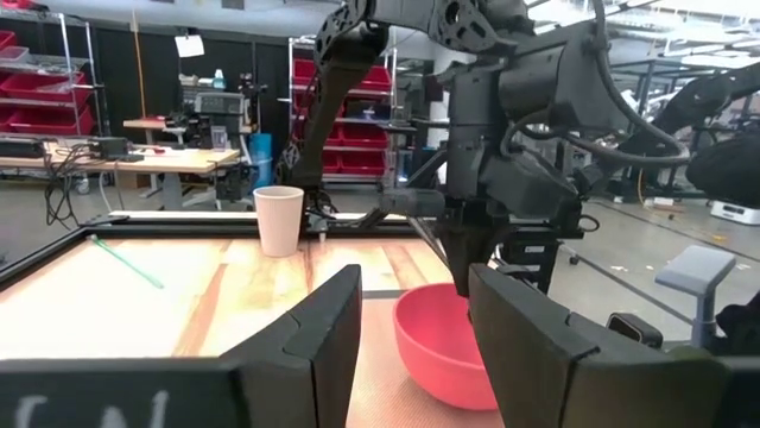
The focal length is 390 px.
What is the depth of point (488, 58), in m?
0.319
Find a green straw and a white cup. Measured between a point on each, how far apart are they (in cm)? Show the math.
Green straw: pixel (125, 262), depth ≈ 59.4 cm
White cup: pixel (279, 220), depth ≈ 63.2 cm
Gap in the image plane ≈ 24.1 cm
Depth gap = 63.2 - 59.4 = 3.8 cm
Total distance = sqrt(gap in the image plane^2 + depth gap^2) = sqrt(24.1^2 + 3.8^2) = 24.4 cm
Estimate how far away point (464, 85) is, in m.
0.331
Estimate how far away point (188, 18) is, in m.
3.881
